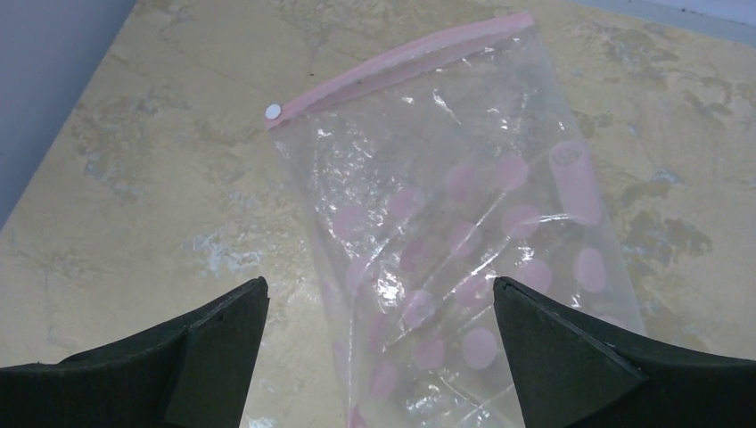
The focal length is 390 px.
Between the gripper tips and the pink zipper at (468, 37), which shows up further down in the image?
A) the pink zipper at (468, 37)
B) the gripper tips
B) the gripper tips
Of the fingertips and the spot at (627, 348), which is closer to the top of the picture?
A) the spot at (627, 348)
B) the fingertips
B) the fingertips
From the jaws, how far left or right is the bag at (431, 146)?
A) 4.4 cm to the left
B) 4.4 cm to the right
B) 4.4 cm to the right
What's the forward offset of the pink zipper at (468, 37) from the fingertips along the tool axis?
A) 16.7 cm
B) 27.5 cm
B) 27.5 cm
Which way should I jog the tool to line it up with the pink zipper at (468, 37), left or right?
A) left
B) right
B) right
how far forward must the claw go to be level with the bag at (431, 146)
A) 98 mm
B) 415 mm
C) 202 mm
C) 202 mm
